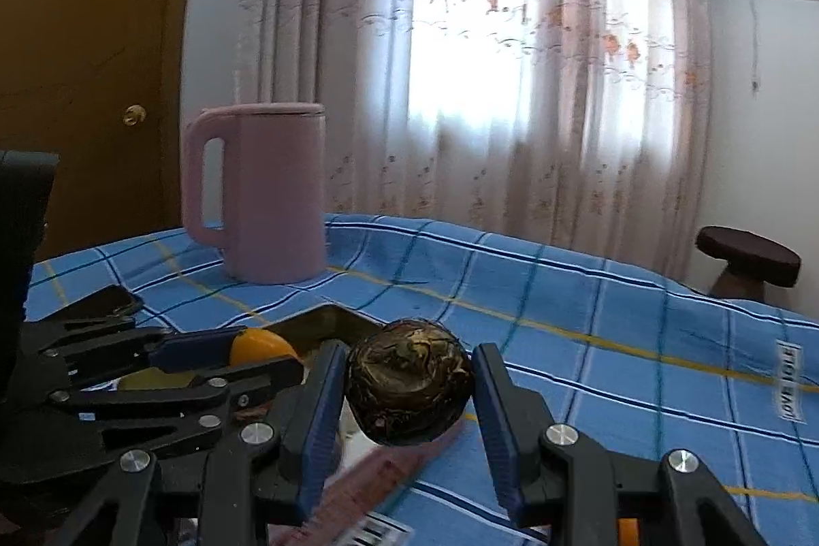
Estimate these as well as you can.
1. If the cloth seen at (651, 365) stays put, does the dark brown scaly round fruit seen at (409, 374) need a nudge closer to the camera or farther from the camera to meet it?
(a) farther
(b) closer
(a) farther
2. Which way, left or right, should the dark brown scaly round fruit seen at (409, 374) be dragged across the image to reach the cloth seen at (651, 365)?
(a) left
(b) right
(b) right
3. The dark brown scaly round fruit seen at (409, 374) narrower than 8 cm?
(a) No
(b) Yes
(b) Yes
